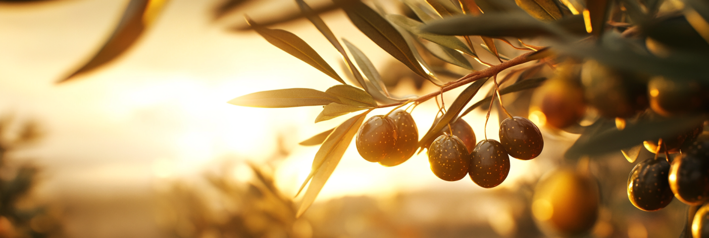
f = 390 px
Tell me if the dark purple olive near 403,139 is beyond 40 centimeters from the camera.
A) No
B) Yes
A
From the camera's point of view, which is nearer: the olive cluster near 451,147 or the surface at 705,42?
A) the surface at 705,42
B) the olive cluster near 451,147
A
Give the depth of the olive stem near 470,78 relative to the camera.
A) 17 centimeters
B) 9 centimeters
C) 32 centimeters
A
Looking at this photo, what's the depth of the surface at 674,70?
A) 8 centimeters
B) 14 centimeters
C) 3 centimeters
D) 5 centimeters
A
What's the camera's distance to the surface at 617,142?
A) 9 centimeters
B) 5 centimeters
A
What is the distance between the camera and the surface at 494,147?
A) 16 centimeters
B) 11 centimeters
A
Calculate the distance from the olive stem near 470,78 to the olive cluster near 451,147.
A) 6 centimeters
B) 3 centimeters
B
